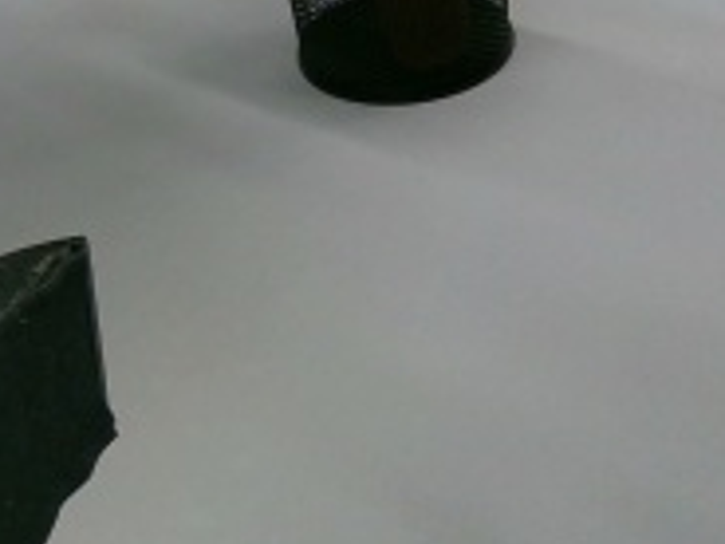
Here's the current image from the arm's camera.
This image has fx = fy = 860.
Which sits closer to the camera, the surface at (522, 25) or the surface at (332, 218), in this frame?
The surface at (332, 218).
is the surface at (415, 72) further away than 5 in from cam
Yes.
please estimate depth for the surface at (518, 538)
Roughly 6.9 in.
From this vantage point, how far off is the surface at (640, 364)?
Roughly 8.0 in.
